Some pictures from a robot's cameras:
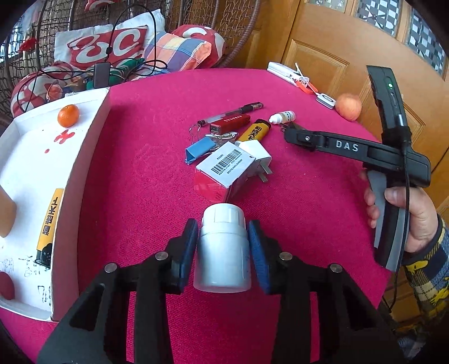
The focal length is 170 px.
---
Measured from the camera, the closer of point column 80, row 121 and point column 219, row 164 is point column 219, row 164.
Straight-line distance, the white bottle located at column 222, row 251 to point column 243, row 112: 23.2 cm.
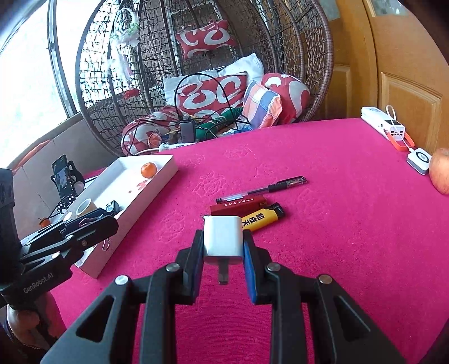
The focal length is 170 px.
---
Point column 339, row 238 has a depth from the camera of 16.6 cm.
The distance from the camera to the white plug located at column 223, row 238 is 10.4 cm.
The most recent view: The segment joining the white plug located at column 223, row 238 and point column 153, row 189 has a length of 25.9 cm.
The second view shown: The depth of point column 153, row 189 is 32.1 cm.
